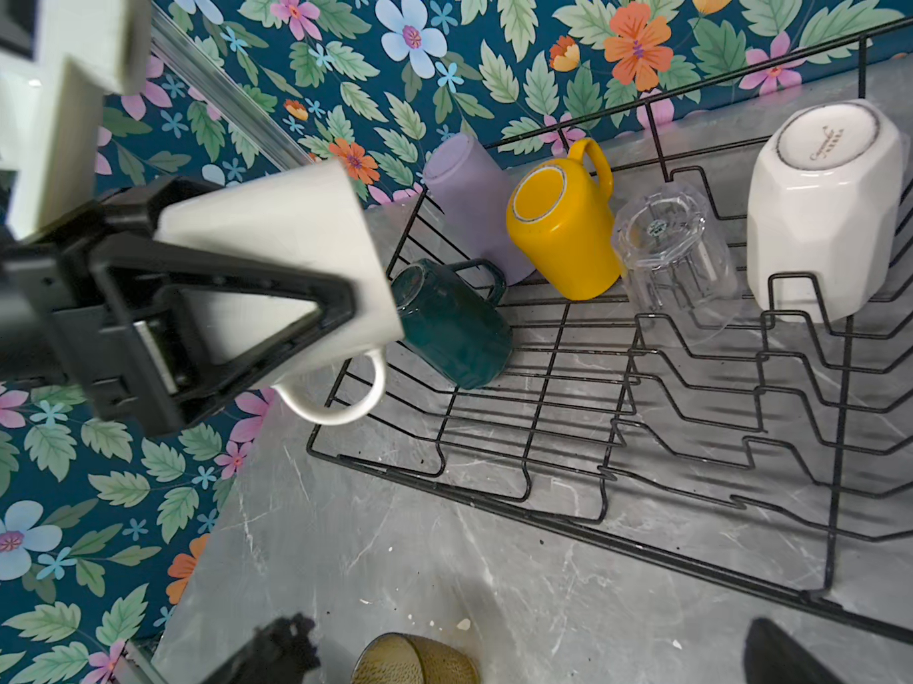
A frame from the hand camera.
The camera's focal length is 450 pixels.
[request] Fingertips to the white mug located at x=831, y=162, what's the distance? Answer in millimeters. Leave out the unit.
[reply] 267
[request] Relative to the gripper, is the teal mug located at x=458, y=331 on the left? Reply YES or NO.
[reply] YES
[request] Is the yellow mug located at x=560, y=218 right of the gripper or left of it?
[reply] right
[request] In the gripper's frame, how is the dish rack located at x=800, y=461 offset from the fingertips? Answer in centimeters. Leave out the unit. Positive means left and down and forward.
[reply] (-19.4, 9.2, 18.5)
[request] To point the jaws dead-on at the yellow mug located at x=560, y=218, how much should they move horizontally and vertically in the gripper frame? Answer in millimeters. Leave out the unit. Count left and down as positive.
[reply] (-39, -40)
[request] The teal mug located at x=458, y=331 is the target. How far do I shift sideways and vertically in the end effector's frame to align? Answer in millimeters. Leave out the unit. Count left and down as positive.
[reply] (47, 52)
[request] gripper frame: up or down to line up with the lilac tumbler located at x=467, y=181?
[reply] up
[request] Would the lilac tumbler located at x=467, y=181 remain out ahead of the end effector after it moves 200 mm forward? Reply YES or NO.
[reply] YES
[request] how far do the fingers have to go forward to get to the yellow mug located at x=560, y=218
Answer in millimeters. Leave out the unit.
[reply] 305
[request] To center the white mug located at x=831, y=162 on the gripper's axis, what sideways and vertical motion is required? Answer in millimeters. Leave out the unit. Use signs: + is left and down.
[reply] (-166, -80)
